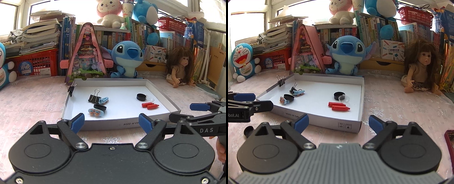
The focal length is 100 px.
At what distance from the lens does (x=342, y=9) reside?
472mm

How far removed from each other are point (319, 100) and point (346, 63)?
191 millimetres

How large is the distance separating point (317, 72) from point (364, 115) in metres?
0.288

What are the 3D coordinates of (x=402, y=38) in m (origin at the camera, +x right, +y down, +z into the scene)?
(0.333, -0.274, 0.437)

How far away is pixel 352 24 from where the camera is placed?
440 millimetres

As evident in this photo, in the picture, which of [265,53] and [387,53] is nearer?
[387,53]

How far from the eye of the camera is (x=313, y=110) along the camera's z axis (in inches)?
10.45

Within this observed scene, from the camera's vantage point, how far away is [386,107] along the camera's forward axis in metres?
0.278

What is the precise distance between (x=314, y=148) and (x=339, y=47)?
1.253 ft

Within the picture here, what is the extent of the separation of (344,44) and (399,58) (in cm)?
29.6

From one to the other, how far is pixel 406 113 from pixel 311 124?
251 millimetres

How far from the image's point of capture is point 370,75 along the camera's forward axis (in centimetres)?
46.9

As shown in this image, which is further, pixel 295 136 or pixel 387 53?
pixel 387 53

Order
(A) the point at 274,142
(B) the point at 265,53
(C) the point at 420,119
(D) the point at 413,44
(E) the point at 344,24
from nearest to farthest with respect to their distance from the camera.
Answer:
(A) the point at 274,142, (C) the point at 420,119, (D) the point at 413,44, (E) the point at 344,24, (B) the point at 265,53

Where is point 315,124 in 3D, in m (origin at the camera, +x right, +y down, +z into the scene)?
(-0.052, 0.074, 0.215)

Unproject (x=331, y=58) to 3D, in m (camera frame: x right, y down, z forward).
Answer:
(-0.037, -0.136, 0.444)

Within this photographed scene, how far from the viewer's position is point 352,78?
15.39 inches

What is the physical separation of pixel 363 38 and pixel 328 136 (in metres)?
0.487

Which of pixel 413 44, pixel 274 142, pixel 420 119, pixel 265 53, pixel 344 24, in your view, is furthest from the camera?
pixel 265 53

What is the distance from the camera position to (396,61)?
45.4 centimetres

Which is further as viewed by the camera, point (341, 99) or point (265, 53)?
point (265, 53)

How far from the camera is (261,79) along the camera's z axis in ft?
1.517

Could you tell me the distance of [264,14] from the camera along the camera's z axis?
564 mm
